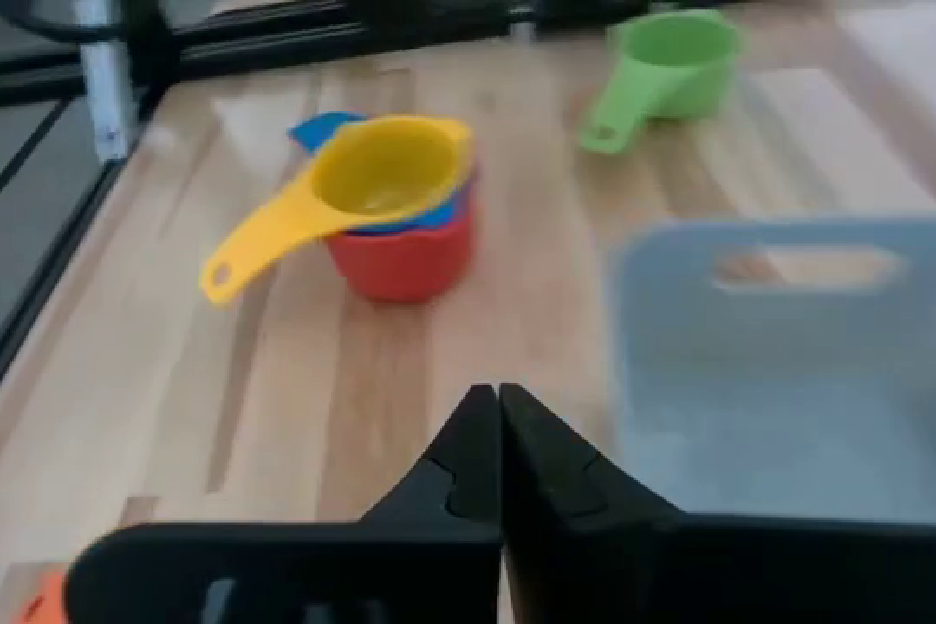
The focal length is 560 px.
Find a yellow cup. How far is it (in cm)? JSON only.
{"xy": [389, 167], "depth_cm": 29.6}
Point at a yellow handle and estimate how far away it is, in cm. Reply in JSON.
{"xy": [293, 219], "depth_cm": 25.8}
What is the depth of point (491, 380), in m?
0.258
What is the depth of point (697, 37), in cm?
35.8
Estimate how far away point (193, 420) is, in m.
0.267
